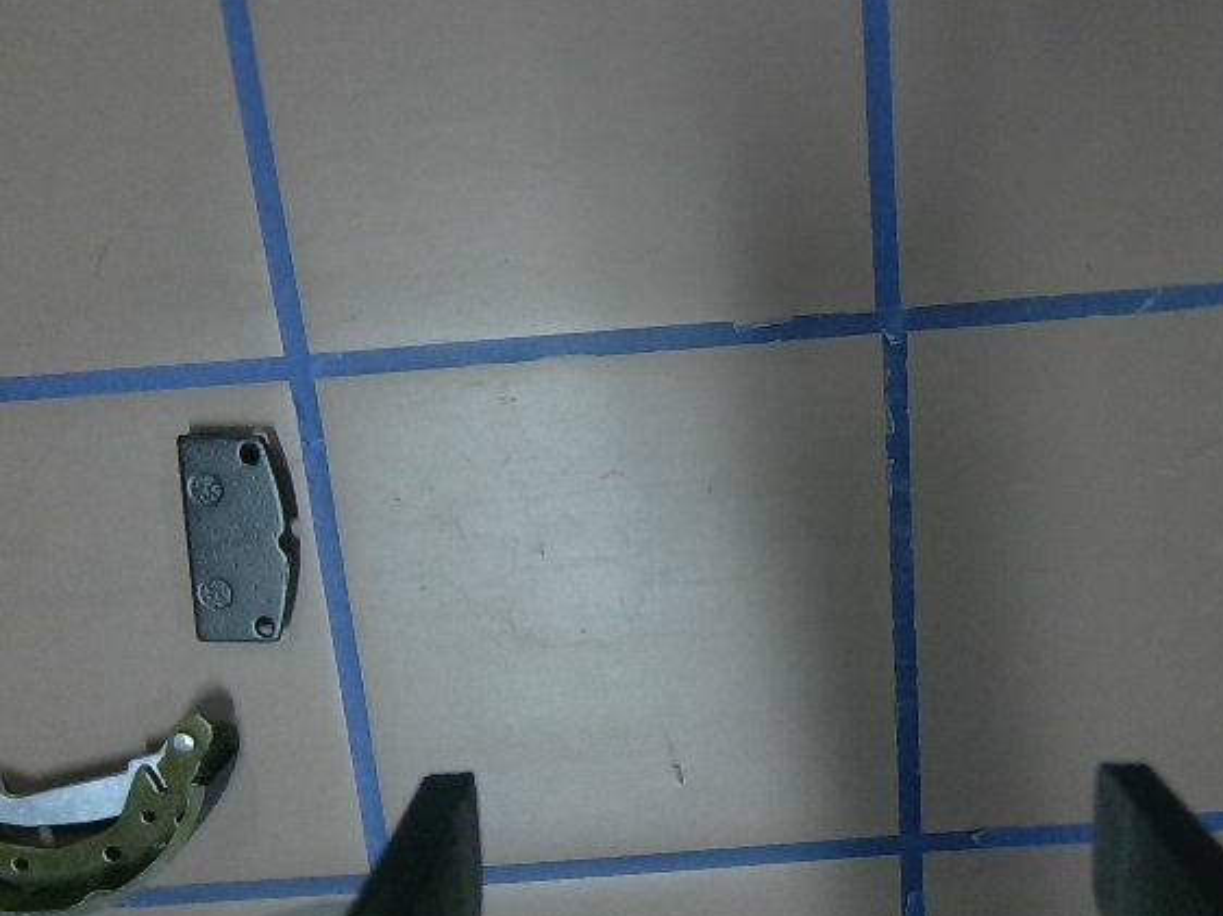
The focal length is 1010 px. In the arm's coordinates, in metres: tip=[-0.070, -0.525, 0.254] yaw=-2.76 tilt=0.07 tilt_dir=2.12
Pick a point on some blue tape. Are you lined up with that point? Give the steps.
Blue tape: at (320, 510)
Where the gripper would land: (729, 455)
Offset right in the image ≈ -0.171 m
Offset up in the image ≈ -0.021 m
Image right, in the arm's axes = (cos(yaw), sin(yaw)) = (cos(-2.76), sin(-2.76)) = (-0.928, -0.372)
Image up, in the arm's axes = (-sin(yaw), cos(yaw)) = (0.372, -0.928)
Move = offset right × image right + offset up × image up = -0.171 × (-0.928, -0.372) + (-0.021) × (0.372, -0.928) = (0.151, 0.083) m
Target = tip + move = (-0.070, -0.525) + (0.151, 0.083) = (0.081, -0.442) m
Distance to move = √(0.151² + 0.083²) = 0.172 m
Lined up (within 0.02 m)? 0.172 ≥ 0.02, so no
